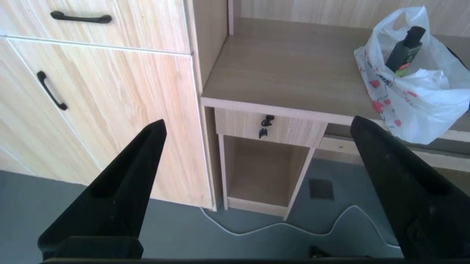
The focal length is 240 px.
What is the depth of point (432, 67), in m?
0.59
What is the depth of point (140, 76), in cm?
55.8
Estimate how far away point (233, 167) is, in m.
1.02
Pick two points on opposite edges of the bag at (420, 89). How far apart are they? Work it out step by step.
True size ≈ 29.7 cm
Endpoints: (376, 25), (448, 128)
Size in the image = sqrt((448 - 376)^2 + (128 - 25)^2) = 126 px
